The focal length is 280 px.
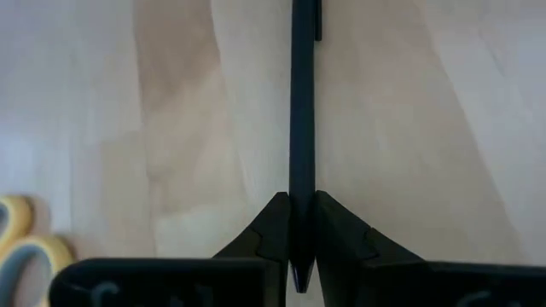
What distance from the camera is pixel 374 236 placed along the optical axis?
0.227 ft

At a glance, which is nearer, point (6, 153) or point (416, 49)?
point (416, 49)

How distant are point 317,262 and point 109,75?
0.483 feet

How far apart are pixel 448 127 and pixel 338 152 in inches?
1.70

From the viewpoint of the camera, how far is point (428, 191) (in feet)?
0.341

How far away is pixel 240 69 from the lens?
134 millimetres

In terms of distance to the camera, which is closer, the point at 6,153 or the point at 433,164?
the point at 433,164

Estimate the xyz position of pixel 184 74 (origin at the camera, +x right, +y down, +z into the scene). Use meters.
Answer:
(-0.047, -0.042, 0.141)

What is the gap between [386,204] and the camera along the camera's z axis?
106mm

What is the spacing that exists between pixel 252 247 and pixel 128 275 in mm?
31

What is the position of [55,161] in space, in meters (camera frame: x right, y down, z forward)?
(-0.120, 0.003, 0.150)

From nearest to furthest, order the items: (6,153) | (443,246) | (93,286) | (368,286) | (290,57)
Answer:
(93,286) < (368,286) < (443,246) < (290,57) < (6,153)

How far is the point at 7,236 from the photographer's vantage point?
0.137m

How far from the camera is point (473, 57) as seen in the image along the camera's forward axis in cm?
11.0

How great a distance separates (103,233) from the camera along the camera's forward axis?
0.437 ft

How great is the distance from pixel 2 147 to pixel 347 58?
20.0 centimetres

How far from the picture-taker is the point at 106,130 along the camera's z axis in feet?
0.478

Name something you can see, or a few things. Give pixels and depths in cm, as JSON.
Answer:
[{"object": "thin black pen", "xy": [302, 94], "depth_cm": 11.1}, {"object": "yellow-handled scissors", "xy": [20, 251], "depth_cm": 13.3}]
